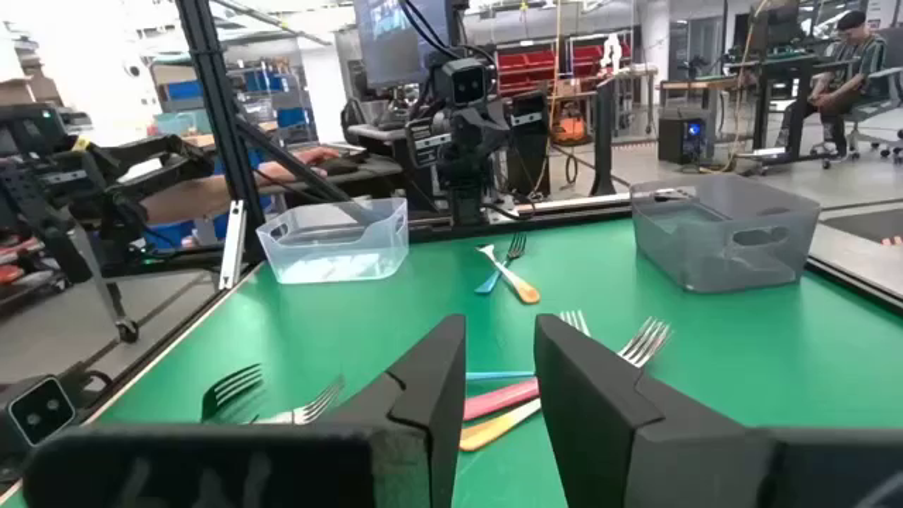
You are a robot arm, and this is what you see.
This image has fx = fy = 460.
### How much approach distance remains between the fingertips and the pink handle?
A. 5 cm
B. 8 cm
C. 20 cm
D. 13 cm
C

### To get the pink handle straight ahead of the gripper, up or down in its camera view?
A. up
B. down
B

